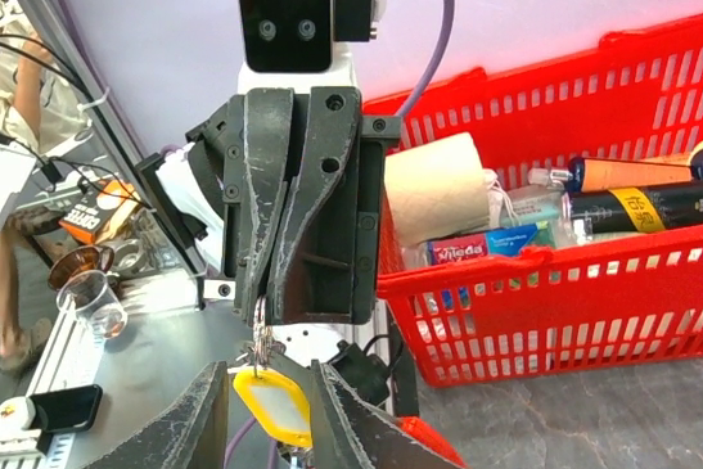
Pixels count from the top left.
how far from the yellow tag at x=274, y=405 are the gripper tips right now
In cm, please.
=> 1.5 centimetres
